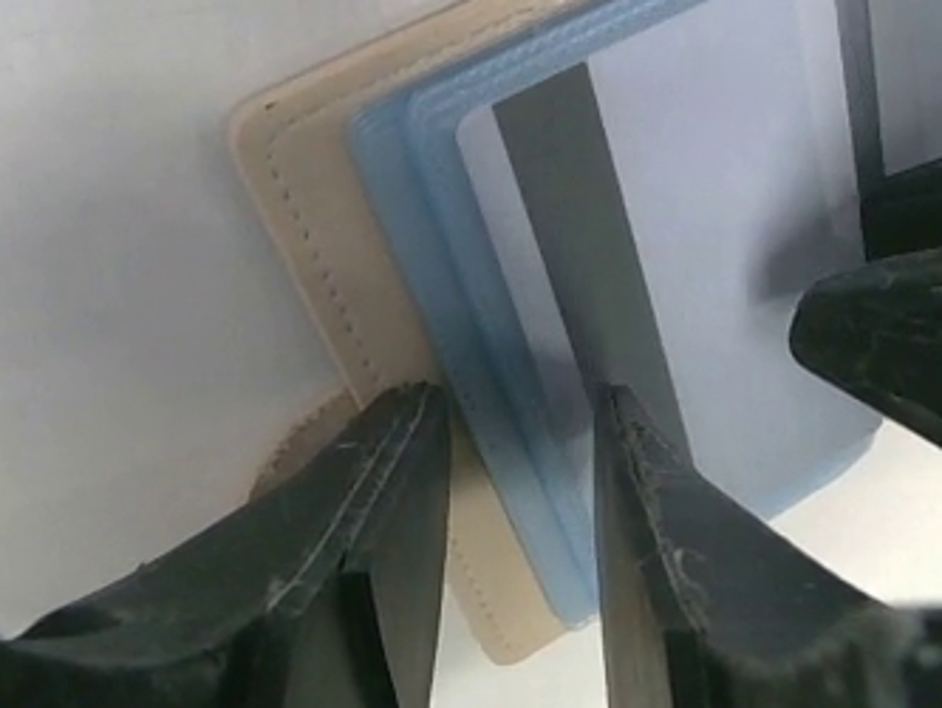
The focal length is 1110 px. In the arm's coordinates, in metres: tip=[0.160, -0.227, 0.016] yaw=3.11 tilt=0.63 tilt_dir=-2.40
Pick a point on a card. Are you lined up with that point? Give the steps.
Card: at (700, 193)
Spot straight below the gripper: (506, 377)
Offset right in the picture ≈ 0.030 m
Offset up in the picture ≈ 0.022 m
Picture right, in the arm's axes = (cos(yaw), sin(yaw)) = (cos(3.11), sin(3.11)) = (-1.000, 0.032)
Picture up, in the arm's axes = (-sin(yaw), cos(yaw)) = (-0.032, -1.000)
Move = offset right * picture right + offset up * picture up = 0.030 * (-1.000, 0.032) + 0.022 * (-0.032, -1.000) = (-0.031, -0.021) m
New position = tip + move = (0.160, -0.227) + (-0.031, -0.021) = (0.129, -0.248) m
Distance to move = sqrt((-0.031)^2 + (-0.021)^2) = 0.037 m
Lined up (within 0.02 m)? 0.037 >= 0.02, so no
